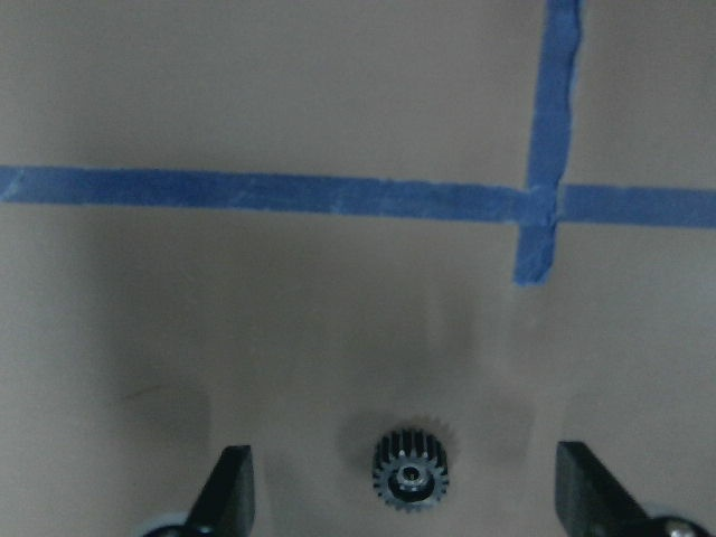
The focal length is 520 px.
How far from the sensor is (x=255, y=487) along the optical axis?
16.3 cm

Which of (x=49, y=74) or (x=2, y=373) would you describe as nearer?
(x=49, y=74)

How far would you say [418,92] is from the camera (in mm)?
127

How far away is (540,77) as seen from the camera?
125mm

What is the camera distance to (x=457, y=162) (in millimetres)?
131

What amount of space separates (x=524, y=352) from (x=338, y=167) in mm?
72

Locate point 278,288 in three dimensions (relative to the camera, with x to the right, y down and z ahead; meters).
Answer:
(-0.023, 0.005, 0.143)

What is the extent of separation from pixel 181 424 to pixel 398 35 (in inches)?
4.94

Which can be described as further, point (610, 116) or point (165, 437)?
point (165, 437)

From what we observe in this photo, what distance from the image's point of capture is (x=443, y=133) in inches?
5.09

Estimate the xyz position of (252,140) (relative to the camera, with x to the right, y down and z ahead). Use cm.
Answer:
(-2.8, -3.3, 13.2)

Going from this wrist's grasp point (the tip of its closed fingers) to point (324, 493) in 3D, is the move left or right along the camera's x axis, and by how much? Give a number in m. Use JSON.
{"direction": "left", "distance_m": 0.024}

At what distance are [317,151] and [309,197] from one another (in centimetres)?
1.2

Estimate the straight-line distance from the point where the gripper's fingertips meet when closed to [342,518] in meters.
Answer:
0.028

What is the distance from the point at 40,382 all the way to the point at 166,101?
0.093m

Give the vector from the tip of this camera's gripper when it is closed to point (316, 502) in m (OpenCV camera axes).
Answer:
(-0.027, 0.016, 0.003)

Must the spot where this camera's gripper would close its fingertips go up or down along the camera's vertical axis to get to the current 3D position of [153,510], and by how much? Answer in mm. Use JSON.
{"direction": "down", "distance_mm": 20}

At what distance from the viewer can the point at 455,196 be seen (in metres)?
0.134

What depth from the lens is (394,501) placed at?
0.503ft

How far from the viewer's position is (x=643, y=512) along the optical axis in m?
0.112

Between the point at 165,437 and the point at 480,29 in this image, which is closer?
the point at 480,29

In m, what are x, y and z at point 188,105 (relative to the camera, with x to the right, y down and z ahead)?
(-0.043, -0.042, 0.131)

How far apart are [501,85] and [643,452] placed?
11.3 cm

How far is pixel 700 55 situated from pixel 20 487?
0.231m

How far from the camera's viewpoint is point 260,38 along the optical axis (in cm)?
12.5
